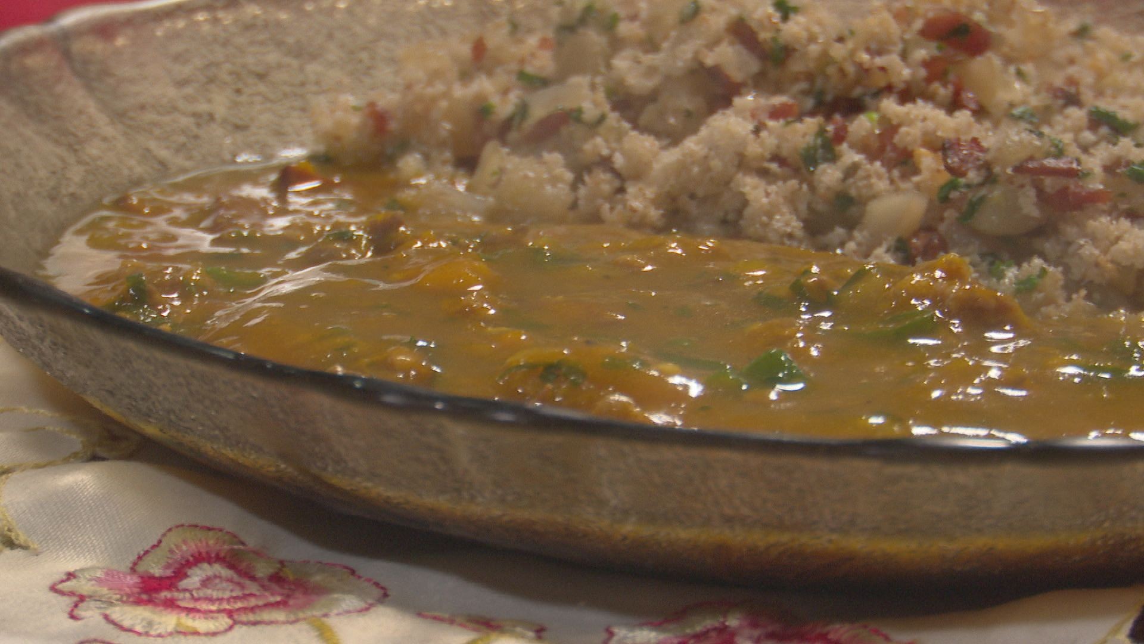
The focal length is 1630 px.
What's the camera depth reading for the diced bacon piece at (958,32)? Report lengths in inches. Number only.
Answer:
11.9
Need depth of the spot at (315,399) from the camera. Report lengths in inches. Number only.
Answer:
7.6
If I'm looking through this camera, how far away is the green herb fleck at (906,325)? Report lengths in inches. Number only.
Answer:
9.0
Guess how far the spot at (997,480) is from the lens. Report lengths in inches. Number only.
Answer:
7.2
What's the length of the vector from the diced bacon piece at (958,32) to the green herb fleck at (906,325)? Report lengths in inches. Number only.
Answer:
3.7
Is the spot at (1016,55) located more distant from the camera compared to the spot at (280,450)?
Answer:
yes
